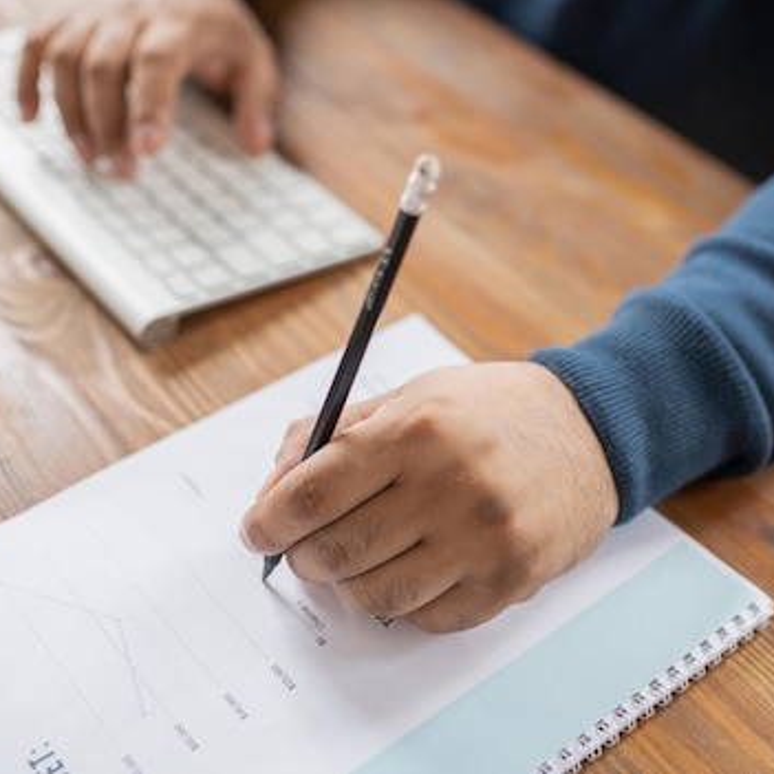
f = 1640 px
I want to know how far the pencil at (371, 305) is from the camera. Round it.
0.61m
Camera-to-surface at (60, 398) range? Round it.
0.72m
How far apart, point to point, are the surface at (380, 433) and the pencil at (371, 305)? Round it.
0.05m
